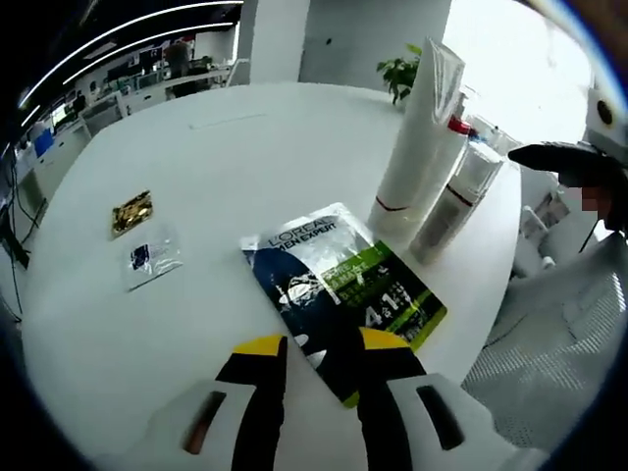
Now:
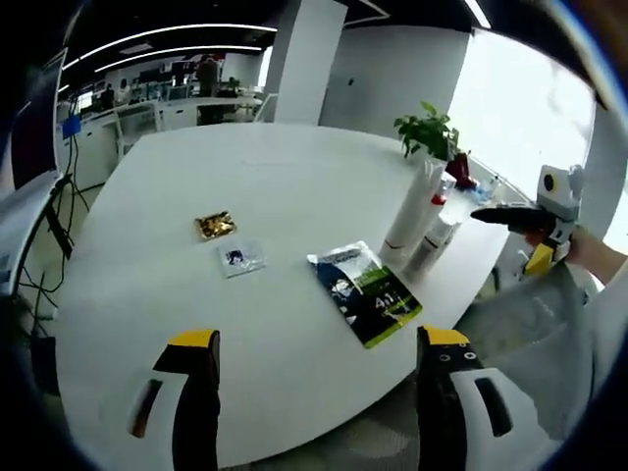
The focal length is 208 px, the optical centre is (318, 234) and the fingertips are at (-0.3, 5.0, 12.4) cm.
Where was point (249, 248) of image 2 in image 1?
[161, 240]
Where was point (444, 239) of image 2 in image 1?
[482, 190]
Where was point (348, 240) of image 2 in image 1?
[318, 206]
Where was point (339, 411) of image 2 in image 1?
out of view
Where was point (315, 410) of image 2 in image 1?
out of view
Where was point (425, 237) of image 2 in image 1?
[448, 188]
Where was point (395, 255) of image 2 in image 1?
[396, 222]
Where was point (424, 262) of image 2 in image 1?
[448, 231]
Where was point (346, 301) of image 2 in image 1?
[307, 321]
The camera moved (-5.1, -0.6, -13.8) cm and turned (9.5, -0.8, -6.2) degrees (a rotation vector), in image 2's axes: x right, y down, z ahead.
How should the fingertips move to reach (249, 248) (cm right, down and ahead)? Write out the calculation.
Match in image 1: (161, 240)
Lens distortion: too large to triangulate
Depth by eye ≈ 30.0 cm
Right of the camera ≈ -10.4 cm
Down from the camera ≈ 2.1 cm
From the fingertips = (right, down, depth) − fingertips = (-10.4, 2.1, 30.0) − (-0.3, 5.0, 12.4) = (-10.1, -2.9, 17.6) cm
Between the fingers? no
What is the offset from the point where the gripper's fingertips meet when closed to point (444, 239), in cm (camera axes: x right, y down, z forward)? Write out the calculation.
Match in image 1: (482, 190)
Lens distortion: too large to triangulate
Depth by eye ≈ 26.1 cm
Right of the camera ≈ 18.3 cm
Down from the camera ≈ 0.7 cm
From the fingertips = (right, down, depth) − fingertips = (18.3, 0.7, 26.1) − (-0.3, 5.0, 12.4) = (18.6, -4.3, 13.7) cm
Between the fingers? no
